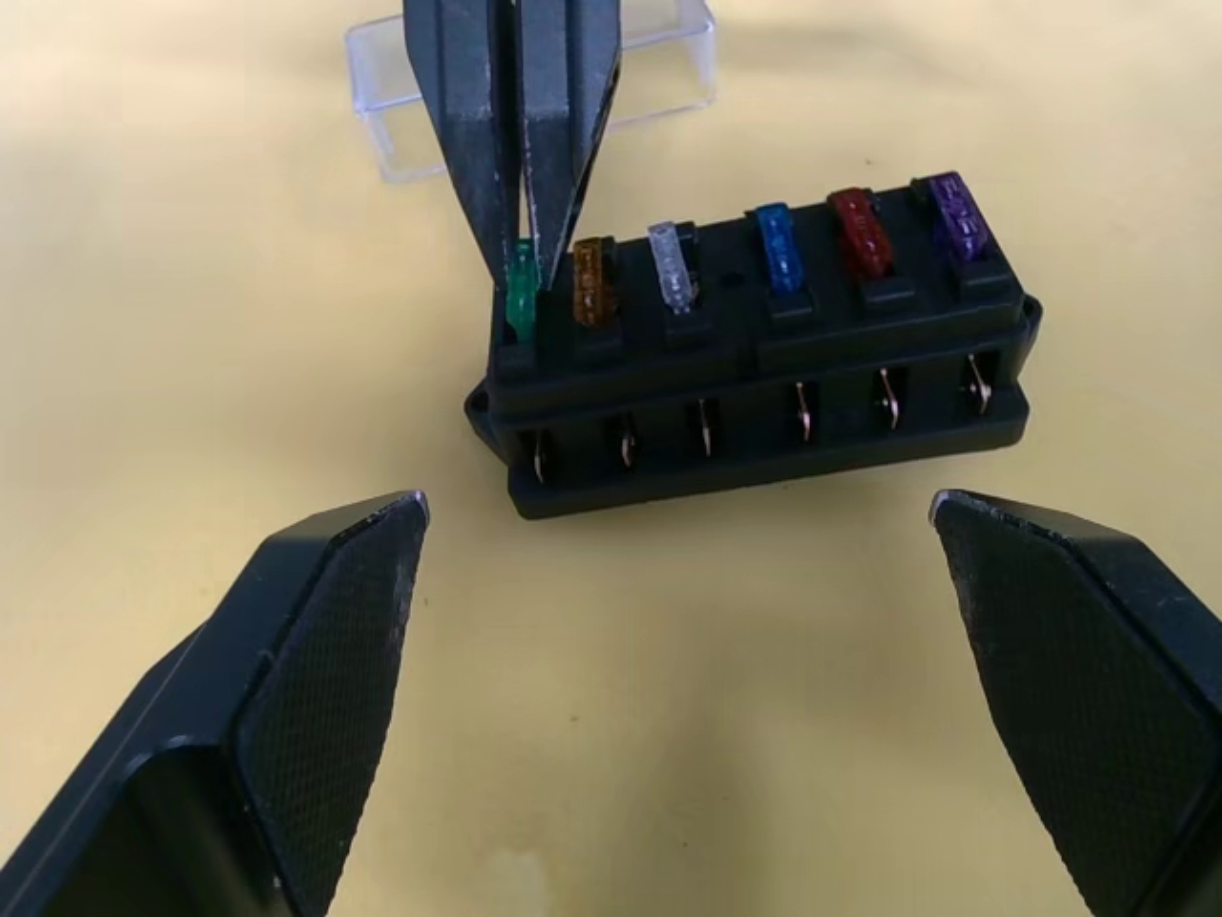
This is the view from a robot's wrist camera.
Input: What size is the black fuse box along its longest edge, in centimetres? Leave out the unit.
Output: 10.0
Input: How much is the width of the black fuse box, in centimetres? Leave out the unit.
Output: 4.8
